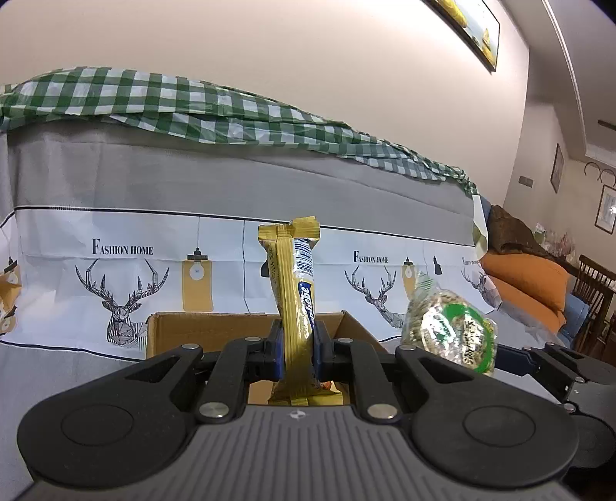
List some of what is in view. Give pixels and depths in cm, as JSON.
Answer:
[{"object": "yellow snack bar", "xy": [295, 293], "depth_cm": 14.9}, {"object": "open cardboard box", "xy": [200, 328], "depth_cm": 32.3}]

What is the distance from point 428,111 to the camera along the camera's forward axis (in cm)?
97.2

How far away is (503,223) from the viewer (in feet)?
3.72

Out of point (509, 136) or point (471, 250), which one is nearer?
point (471, 250)

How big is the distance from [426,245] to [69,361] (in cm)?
99.8

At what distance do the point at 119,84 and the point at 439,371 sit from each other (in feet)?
2.04

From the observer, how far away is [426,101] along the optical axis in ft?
3.10

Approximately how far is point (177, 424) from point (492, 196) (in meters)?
1.95

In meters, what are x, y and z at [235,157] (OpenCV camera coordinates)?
(-0.131, -0.205, 0.553)

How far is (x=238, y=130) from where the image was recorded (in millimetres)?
537

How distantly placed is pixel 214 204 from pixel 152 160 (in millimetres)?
155

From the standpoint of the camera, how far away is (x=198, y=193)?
0.53m

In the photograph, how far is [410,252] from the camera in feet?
2.81

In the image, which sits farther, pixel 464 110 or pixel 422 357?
pixel 464 110

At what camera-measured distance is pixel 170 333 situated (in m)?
0.31

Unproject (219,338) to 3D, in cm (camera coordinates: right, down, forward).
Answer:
(-10.1, 10.0, 34.2)

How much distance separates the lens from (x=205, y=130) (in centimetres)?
49.5

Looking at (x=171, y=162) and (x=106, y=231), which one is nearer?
(x=106, y=231)
